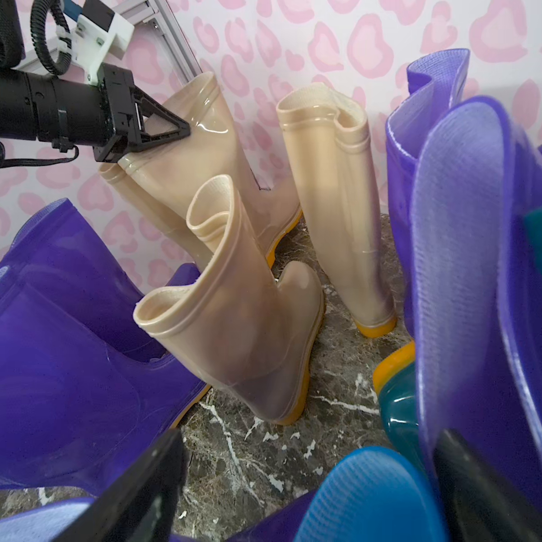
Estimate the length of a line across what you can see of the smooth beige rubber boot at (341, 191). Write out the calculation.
Real span ≈ 29.2 cm
Opposite edges: (314, 83), (378, 336)
Span in the image = √((378 − 314)² + (336 − 83)²) = 261 px
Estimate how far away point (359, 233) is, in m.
0.297
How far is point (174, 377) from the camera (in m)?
0.423
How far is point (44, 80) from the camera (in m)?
0.283
